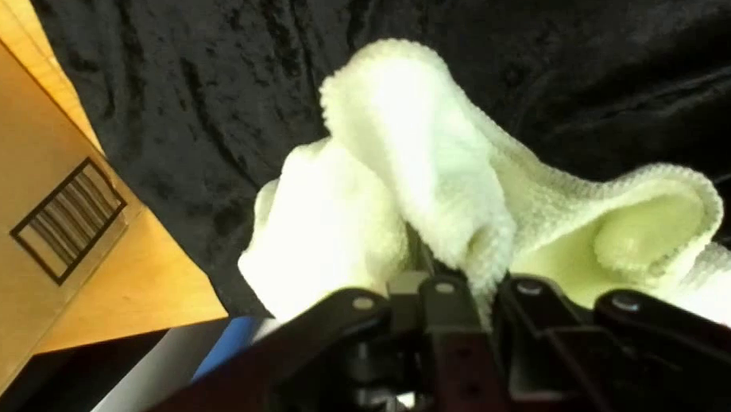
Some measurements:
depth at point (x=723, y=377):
0.107 metres.
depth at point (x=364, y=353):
0.119 metres.
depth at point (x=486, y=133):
0.162 metres.
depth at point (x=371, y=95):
0.148 metres.
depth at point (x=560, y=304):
0.125 metres.
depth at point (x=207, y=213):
0.369 metres.
